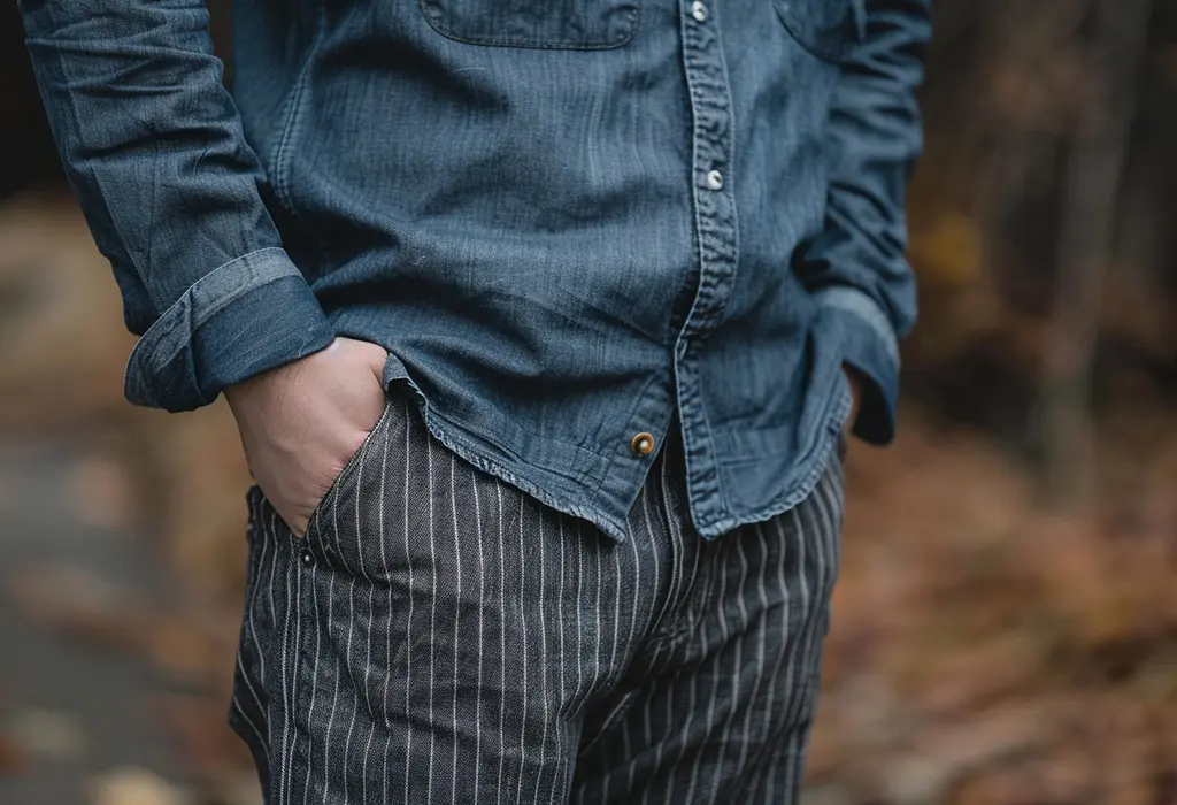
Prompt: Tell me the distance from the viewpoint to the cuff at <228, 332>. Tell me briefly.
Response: Roughly 1145 millimetres from the viewpoint.

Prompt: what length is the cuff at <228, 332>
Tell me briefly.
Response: I'd put the cuff at <228, 332> at 120 millimetres.

